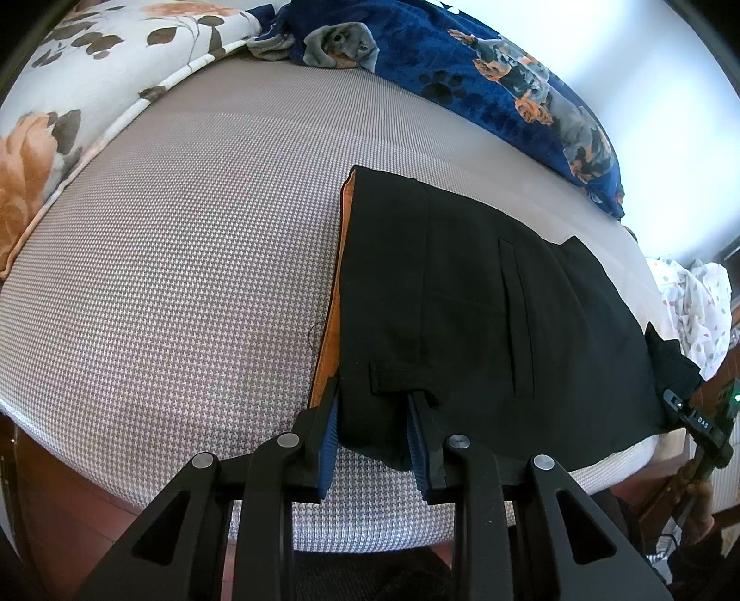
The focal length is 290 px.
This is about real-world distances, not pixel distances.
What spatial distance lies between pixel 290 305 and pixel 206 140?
6.54 inches

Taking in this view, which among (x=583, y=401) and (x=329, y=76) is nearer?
(x=583, y=401)

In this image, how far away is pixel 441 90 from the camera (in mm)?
325

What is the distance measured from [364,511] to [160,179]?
236 millimetres

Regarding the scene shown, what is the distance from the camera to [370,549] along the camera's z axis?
0.330 ft

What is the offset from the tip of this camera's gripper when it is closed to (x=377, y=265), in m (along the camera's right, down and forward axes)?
(0.003, -0.058, 0.005)

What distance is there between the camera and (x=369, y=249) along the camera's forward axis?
13.9 cm

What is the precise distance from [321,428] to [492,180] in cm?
31.4

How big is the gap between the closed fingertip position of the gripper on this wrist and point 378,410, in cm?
2.5

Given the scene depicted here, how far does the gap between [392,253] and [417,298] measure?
2.6cm

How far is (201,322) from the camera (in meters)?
0.12

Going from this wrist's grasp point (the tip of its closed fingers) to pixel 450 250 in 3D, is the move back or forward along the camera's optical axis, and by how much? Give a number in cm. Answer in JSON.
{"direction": "forward", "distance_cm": 2.1}

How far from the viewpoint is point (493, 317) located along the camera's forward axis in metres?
0.15

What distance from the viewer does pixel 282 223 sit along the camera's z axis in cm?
15.8

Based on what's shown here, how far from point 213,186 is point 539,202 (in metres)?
0.37

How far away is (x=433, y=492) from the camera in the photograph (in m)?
0.06

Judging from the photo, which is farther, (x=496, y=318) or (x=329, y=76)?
(x=329, y=76)

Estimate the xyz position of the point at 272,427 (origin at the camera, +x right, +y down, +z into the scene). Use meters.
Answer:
(-0.043, 0.049, 0.111)

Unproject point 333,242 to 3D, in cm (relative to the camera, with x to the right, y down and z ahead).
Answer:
(-2.2, -4.1, 16.4)

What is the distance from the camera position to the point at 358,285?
13.1cm

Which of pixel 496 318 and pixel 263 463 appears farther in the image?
pixel 496 318

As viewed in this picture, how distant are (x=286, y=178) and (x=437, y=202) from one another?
10.3 centimetres

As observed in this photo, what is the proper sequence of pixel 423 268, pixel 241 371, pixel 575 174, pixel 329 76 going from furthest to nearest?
pixel 575 174 → pixel 329 76 → pixel 423 268 → pixel 241 371

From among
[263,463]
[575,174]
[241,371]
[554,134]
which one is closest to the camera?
[263,463]

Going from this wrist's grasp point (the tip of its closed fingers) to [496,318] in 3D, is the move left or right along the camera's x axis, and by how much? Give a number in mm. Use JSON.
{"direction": "right", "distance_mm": 69}

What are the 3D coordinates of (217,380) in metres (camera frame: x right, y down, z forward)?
(-0.068, 0.030, 0.111)

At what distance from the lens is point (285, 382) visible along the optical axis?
0.12m
